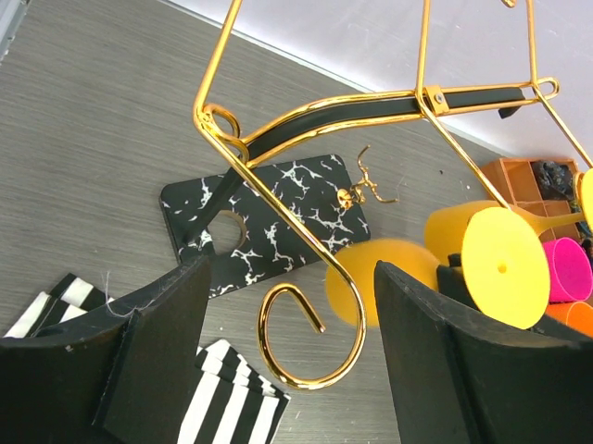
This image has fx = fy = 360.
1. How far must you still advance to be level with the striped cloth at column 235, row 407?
~1.2 cm.
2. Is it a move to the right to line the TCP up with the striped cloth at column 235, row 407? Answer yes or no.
No.
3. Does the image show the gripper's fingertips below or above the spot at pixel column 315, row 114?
Below.
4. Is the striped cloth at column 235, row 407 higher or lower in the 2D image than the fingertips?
Lower.
